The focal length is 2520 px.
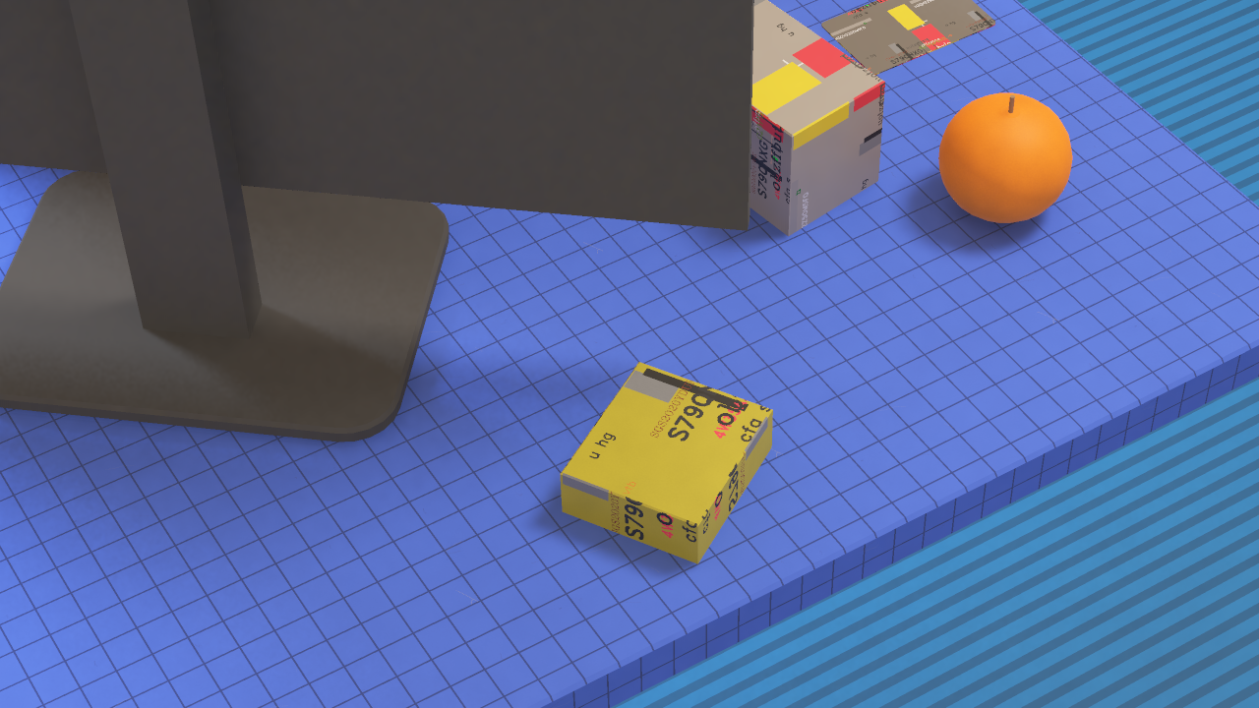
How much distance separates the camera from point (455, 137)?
1173 millimetres

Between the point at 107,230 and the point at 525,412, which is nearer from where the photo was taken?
the point at 525,412

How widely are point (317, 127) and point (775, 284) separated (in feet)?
0.84

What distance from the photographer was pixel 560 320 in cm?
127.5

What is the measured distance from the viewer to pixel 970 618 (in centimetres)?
210.7

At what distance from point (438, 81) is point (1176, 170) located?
428 mm

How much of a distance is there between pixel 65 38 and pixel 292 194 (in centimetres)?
19.4

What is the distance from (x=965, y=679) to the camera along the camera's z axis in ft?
6.77

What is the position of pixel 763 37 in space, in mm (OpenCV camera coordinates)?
(70, -166, 1317)

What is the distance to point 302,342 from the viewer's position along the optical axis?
49.36 inches

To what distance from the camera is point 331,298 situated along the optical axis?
127.5 cm

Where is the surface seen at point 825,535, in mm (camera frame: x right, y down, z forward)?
(92, 85, 1174)

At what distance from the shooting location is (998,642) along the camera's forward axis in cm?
208.9

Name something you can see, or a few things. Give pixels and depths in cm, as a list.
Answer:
- box [667,461]: 116.9 cm

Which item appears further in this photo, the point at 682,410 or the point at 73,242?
the point at 73,242

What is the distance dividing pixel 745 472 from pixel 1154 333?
0.761 feet

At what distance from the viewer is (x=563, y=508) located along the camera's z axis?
1.18m

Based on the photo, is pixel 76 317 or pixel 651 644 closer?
pixel 651 644
